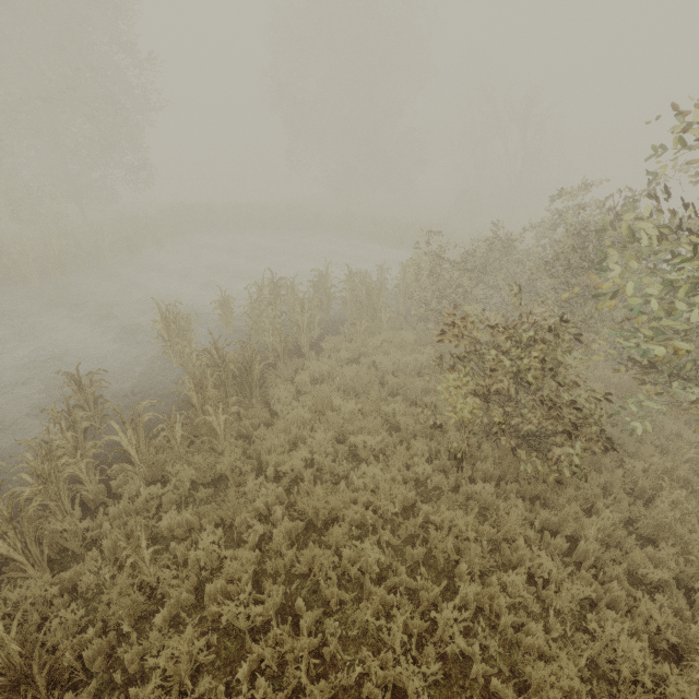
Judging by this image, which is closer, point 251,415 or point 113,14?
point 251,415

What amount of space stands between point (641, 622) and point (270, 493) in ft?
17.7

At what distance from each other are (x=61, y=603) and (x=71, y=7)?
25.1 metres

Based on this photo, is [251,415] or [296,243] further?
[296,243]

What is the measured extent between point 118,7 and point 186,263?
13550mm

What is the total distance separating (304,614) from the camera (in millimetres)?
4375

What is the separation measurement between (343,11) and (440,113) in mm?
30565

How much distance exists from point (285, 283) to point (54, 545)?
29.1ft

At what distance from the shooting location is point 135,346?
11.0 metres

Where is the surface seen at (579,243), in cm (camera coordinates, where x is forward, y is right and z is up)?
(782, 515, 238)

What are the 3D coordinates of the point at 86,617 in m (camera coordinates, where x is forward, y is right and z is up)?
(4.58, -3.44, -3.51)

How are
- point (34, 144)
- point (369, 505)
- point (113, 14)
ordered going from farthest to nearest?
point (34, 144)
point (113, 14)
point (369, 505)

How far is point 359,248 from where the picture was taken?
77.7 feet

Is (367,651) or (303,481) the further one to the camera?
(303,481)

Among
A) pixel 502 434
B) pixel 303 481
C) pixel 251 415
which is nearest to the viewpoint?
pixel 502 434

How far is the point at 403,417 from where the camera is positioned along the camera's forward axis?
7344mm

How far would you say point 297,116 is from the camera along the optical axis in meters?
30.0

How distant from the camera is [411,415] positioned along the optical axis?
296 inches

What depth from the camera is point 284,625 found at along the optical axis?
4.41m

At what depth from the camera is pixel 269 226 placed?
2717cm

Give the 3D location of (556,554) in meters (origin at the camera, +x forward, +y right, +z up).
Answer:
(5.27, 3.12, -3.09)

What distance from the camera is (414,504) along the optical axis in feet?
20.6
